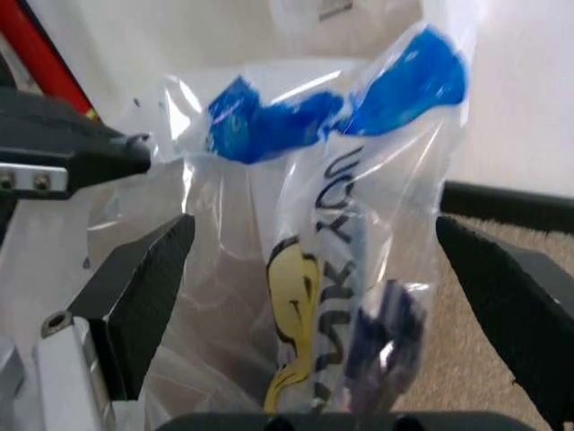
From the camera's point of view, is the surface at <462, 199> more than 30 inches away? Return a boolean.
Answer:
False
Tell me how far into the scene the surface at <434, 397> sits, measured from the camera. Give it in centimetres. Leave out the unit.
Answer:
36.7
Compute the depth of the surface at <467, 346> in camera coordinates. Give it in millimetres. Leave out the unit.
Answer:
384
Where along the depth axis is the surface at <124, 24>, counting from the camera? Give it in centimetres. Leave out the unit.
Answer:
53.1
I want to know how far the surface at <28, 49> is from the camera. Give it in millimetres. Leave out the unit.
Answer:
642
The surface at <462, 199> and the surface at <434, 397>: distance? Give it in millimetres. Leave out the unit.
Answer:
222
